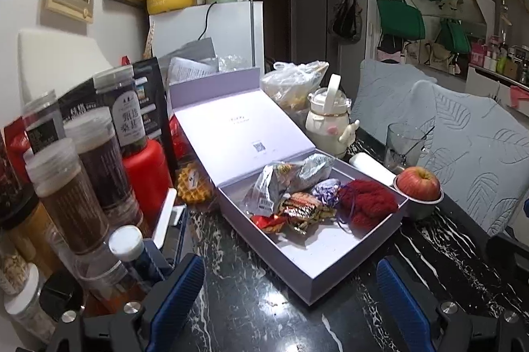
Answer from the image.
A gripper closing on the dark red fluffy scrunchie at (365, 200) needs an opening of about 8 centimeters.
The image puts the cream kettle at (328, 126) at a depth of 50 centimeters.
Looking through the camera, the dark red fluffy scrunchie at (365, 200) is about 35 centimeters away.
